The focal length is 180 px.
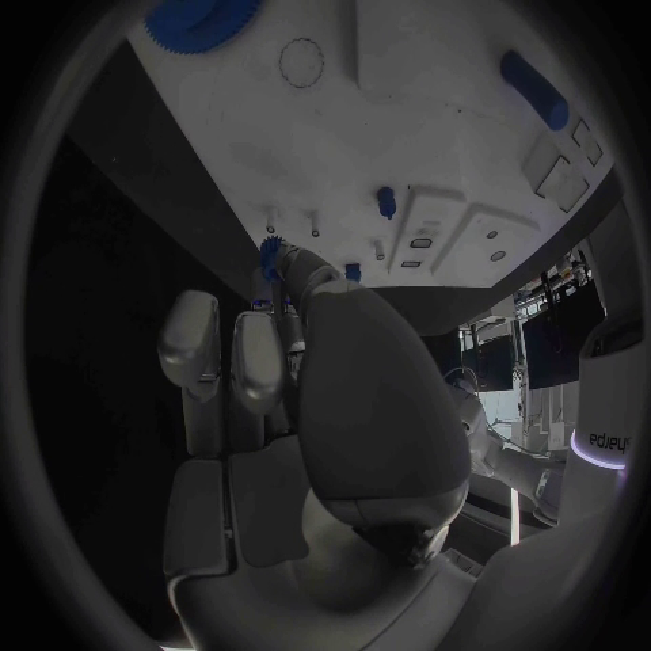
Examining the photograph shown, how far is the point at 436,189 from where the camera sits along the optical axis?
119 mm

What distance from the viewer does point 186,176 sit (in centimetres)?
10.8

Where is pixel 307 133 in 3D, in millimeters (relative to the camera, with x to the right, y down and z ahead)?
(-9, -100, 93)

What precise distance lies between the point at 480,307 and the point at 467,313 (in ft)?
0.17

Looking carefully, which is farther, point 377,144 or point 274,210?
point 274,210

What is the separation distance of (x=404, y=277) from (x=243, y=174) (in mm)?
234

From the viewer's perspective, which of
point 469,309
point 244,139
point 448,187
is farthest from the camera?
point 469,309

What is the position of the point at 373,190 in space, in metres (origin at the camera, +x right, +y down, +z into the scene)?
(0.044, -0.090, 0.132)

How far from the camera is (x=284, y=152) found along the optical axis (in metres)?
0.10

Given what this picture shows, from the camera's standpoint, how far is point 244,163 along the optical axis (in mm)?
108

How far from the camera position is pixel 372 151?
4.01 inches

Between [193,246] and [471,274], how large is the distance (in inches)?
15.57

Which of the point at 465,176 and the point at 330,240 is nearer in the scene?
the point at 465,176

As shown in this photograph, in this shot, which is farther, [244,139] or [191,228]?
[191,228]

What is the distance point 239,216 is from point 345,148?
0.11 metres

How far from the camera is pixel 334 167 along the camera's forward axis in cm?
11.6

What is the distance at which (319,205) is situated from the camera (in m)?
0.15

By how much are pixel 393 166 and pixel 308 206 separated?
0.08m

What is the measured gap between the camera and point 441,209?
5.08 inches

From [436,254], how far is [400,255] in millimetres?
50

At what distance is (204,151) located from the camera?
9.2cm

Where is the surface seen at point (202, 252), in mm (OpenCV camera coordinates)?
(-156, -76, 202)

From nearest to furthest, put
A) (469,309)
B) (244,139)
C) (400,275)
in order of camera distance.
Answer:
(244,139), (400,275), (469,309)
